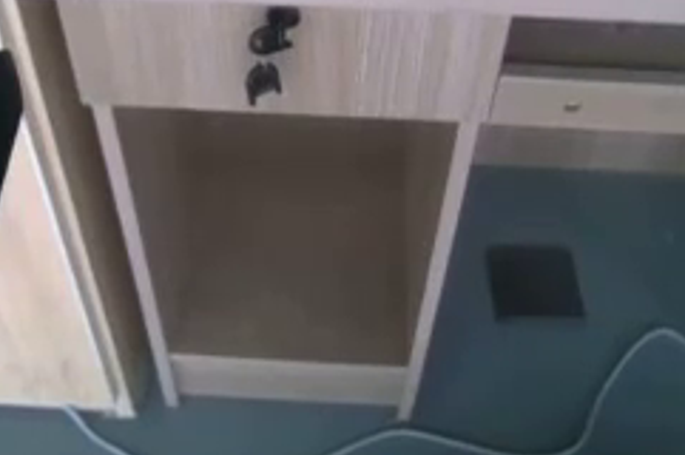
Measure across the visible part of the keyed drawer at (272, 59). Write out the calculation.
Real size ≈ 27.2 cm
Edges: (73, 51), (496, 69)
Size in the image = √((496 - 73)² + (69 - 51)²) = 423 px
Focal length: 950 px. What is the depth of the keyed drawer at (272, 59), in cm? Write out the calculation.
Depth = focal length · real size / size in the image = 950 · 27.2 / 423 = 61.1 cm
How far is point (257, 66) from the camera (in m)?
0.585
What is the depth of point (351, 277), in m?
1.008
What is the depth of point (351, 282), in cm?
100.3
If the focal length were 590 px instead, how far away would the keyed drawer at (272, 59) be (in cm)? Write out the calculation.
Depth = focal length · real size / size in the image = 590 · 27.2 / 423 = 37.9 cm
